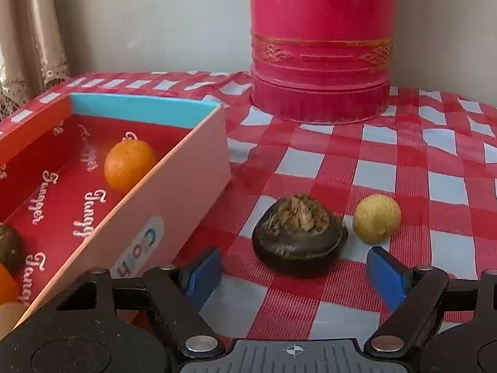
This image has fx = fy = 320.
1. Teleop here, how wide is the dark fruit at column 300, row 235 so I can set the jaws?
4 centimetres
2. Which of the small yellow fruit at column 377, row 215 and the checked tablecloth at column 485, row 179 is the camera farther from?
the checked tablecloth
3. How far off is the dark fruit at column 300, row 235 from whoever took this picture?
15 centimetres
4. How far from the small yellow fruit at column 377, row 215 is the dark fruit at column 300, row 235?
4 centimetres
